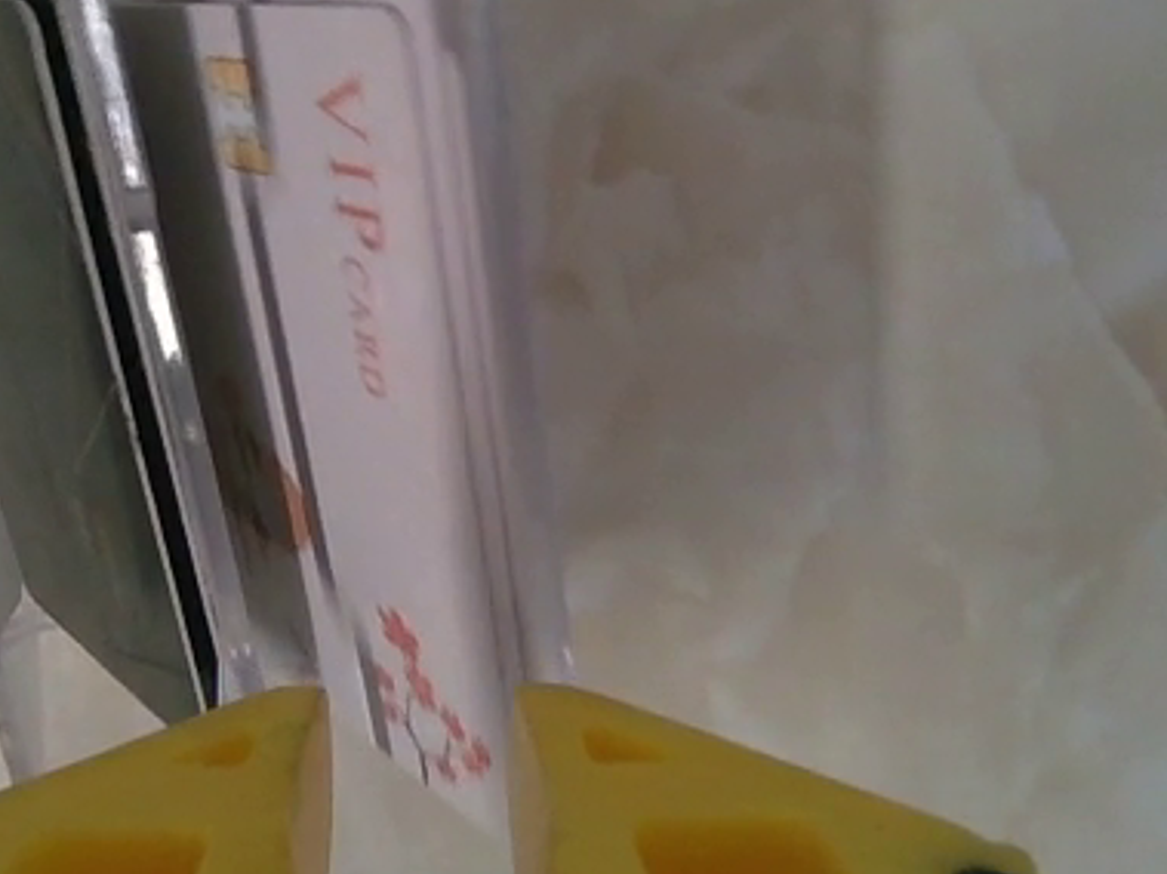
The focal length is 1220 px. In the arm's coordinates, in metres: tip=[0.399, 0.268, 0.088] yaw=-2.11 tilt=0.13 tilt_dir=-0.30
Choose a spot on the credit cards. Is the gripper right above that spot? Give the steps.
Credit cards: at (371, 306)
Spot straight below the gripper: (429, 577)
Error right in the picture ≈ -0.005 m
Error up in the picture ≈ 0.026 m
Picture right, in the arm's axes = (cos(yaw), sin(yaw)) = (cos(-2.11), sin(-2.11)) = (-0.513, -0.858)
Picture up, in the arm's axes = (-sin(yaw), cos(yaw)) = (0.858, -0.513)
Move = error right × picture right + error up × picture up = -0.005 × (-0.513, -0.858) + 0.026 × (0.858, -0.513) = (0.025, -0.009) m
Goal = tip + move = (0.399, 0.268) + (0.025, -0.009) = (0.424, 0.259) m
Length of the move = √(0.025² + (-0.009)²) = 0.027 m
Lined up (within 0.02 m)? 0.027 ≥ 0.02, so no
